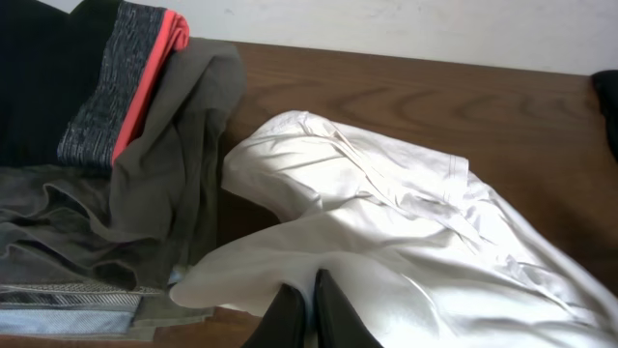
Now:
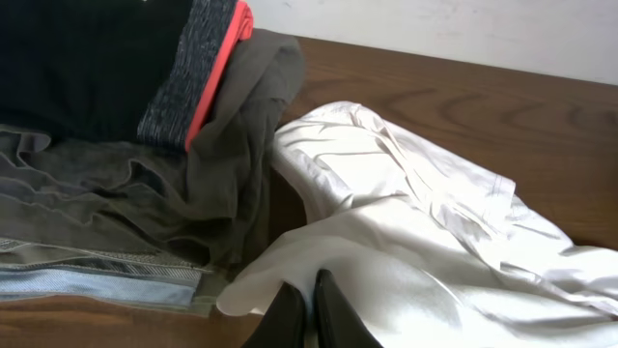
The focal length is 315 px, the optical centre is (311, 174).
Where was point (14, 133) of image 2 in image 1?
out of view
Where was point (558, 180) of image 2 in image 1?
[512, 169]
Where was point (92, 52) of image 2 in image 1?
[5, 71]
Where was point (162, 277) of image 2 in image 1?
[95, 305]
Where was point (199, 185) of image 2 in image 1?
[123, 205]
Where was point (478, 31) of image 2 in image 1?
[425, 28]
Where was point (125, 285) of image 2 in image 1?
[51, 318]
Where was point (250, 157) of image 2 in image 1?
[185, 171]
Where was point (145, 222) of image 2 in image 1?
[68, 249]
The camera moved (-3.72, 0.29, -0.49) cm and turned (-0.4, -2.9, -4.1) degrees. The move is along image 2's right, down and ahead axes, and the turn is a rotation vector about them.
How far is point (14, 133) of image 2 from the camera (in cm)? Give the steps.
In image 1: out of view, so can't triangulate
Depth ~ 22.1 cm
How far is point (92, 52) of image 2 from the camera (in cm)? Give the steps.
In image 1: (5, 71)
Lens distortion: small
Corrected for the turn = (5, 71) rotated by (0.4, 2.9, 4.1) degrees = (42, 53)
Shift in x = 42 - 92 = -50 px
Pixels from centre = 42 - 311 = -269 px
Depth = (focal length * move right - pixels from centre * move ahead) / shift = (315 * (-3.72) - (-269) * (-0.49)) / (-50) = (-1171.8 - 131.81) / (-50) = -1303.61 / (-50) = 26.1 cm
